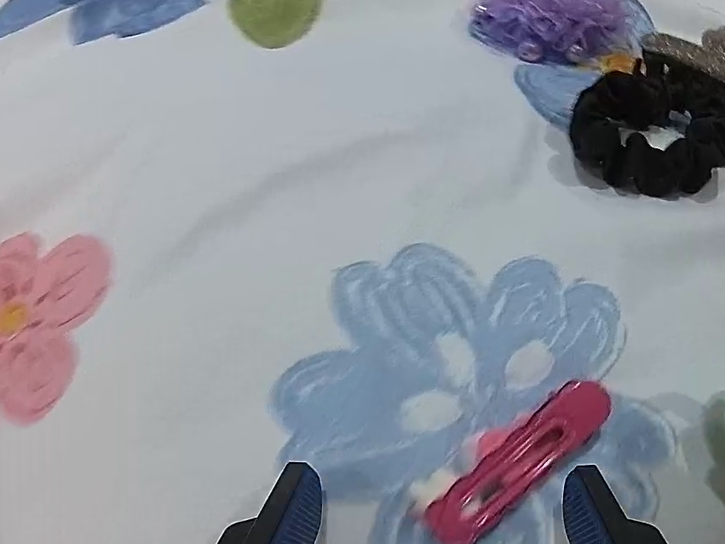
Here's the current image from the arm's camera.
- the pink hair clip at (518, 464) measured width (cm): 1.7
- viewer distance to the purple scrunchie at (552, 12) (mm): 220
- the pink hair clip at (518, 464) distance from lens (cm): 13.1
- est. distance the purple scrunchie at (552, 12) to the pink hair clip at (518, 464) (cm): 21.6
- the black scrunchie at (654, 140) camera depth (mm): 187
